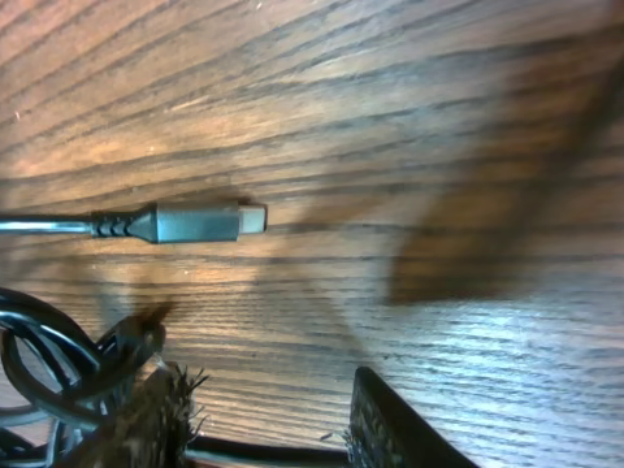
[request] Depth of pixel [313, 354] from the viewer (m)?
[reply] ~0.126 metres
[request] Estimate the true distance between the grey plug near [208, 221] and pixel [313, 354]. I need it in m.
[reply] ~0.050 metres
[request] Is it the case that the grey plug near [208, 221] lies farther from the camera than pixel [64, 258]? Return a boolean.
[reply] false
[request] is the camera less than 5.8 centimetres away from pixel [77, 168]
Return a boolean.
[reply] false
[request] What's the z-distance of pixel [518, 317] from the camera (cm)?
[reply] ~10.1 centimetres
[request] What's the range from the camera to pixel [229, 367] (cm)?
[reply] ~14.1 centimetres
